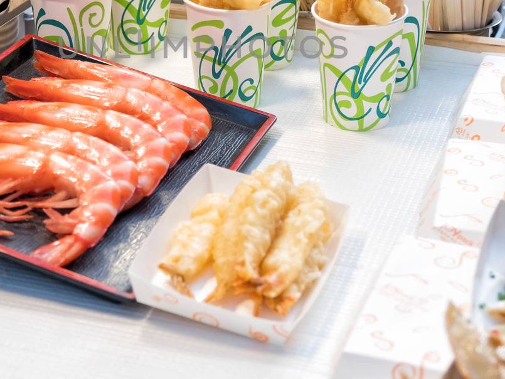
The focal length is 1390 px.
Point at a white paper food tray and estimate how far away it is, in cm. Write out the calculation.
Pixel: (205, 283)
Endpoints: (143, 246), (315, 297)
Span in the image = sqrt((315 - 143)^2 + (297 - 246)^2) = 179 px
Actual span ≈ 12.8 cm
Distance = focal length * actual span / span in the image = 1390 * 12.8 / 179 = 99.4 cm
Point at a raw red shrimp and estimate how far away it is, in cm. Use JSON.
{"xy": [35, 178], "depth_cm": 108.4}
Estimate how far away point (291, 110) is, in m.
1.273
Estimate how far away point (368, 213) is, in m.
1.105
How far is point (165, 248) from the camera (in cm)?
102.4
